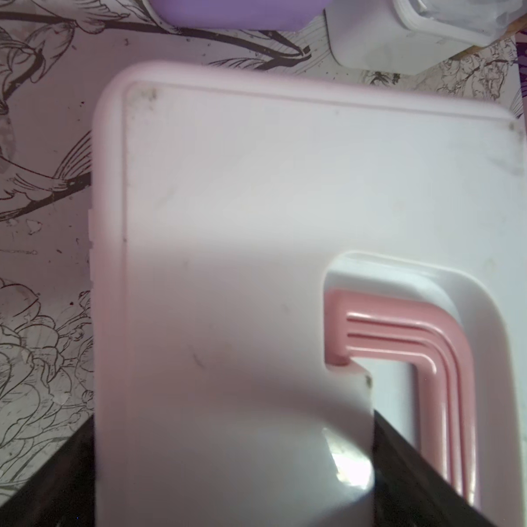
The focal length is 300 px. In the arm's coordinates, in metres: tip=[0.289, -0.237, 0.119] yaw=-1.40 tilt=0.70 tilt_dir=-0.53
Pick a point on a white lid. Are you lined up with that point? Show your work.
White lid: pixel (240, 229)
Spot straight below the gripper: (158, 349)
Gap right in the picture ~ -0.011 m, ignoring height (the point only appears right of the landing spot because of the viewpoint)
Gap up in the picture ~ 0.057 m
Picture right, in the arm's axes = (cos(yaw), sin(yaw)) = (cos(-1.40), sin(-1.40)) = (0.170, -0.985)
Picture up, in the arm's axes = (-sin(yaw), cos(yaw)) = (0.985, 0.170)
Move = gap right * picture right + gap up * picture up = -0.011 * (0.170, -0.985) + 0.057 * (0.985, 0.170) = (0.054, 0.021) m
New position = tip + move = (0.289, -0.237) + (0.054, 0.021) = (0.343, -0.216) m
Length of the move = sqrt(0.054**2 + 0.021**2) = 0.058 m
Lined up (within 0.02 m)? 0.058 >= 0.02, so no
